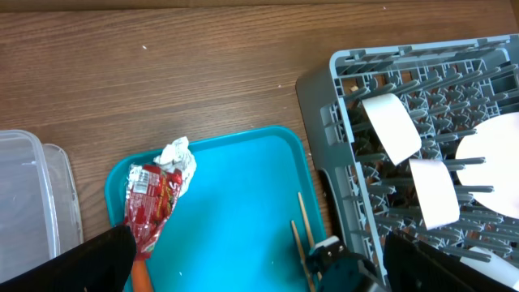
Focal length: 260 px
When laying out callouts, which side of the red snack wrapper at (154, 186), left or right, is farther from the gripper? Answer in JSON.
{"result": "left"}
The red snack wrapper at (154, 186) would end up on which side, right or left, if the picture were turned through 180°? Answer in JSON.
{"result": "right"}
